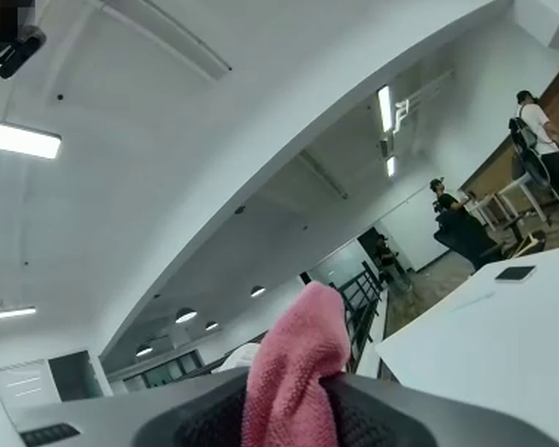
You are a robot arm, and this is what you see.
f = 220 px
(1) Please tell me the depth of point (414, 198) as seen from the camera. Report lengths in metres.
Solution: Roughly 5.050 m from the viewpoint.
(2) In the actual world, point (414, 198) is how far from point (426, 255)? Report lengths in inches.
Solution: roughly 57.8 in
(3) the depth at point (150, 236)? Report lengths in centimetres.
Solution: Somewhere near 250.1 cm.
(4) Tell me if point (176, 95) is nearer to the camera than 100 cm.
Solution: No
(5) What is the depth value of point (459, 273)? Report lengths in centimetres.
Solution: I'd estimate 295.5 cm.
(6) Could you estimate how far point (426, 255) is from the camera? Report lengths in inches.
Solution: Maybe 187.3 in.
